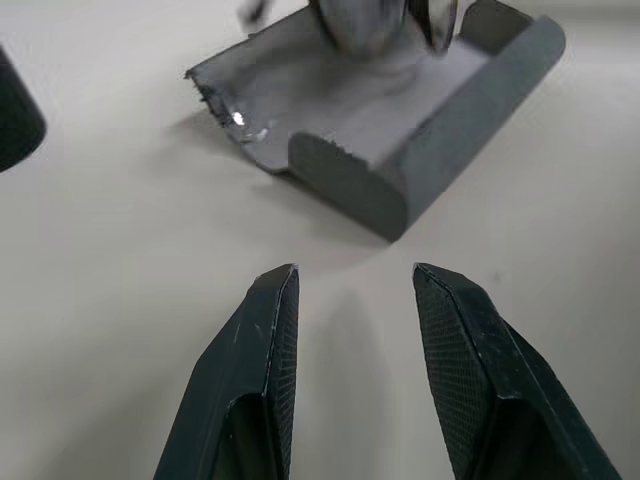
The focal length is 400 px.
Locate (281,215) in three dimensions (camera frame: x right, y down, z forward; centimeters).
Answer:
(-1.5, -1.0, 15.7)

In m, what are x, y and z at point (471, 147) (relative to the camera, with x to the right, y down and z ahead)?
(0.063, -0.039, 0.164)

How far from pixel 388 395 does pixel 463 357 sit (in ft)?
0.145

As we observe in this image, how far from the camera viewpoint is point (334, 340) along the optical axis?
12.1cm

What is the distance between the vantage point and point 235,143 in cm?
18.5

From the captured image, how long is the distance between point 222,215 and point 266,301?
0.084 m

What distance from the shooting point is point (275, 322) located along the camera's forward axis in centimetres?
7.4

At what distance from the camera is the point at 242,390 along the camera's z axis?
0.060 meters

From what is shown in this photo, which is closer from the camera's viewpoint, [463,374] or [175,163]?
[463,374]

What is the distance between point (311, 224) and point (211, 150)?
6.5 cm

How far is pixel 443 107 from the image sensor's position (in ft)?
0.504

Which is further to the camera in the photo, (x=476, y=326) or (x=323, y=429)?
(x=323, y=429)

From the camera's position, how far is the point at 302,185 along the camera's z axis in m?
0.168

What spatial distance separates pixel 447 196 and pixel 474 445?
0.113 m

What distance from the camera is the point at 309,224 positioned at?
0.506 ft

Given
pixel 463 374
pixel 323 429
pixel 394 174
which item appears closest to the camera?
pixel 463 374

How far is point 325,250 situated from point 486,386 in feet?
0.296

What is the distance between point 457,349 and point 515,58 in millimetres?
162

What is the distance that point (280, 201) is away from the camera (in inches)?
6.39

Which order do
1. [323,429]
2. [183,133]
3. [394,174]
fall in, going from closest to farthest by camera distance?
1. [323,429]
2. [394,174]
3. [183,133]

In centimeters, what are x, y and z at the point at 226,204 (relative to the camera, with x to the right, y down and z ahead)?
(-3.8, -1.5, 16.2)

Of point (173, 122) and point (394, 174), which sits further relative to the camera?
point (173, 122)

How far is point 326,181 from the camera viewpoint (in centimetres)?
15.8
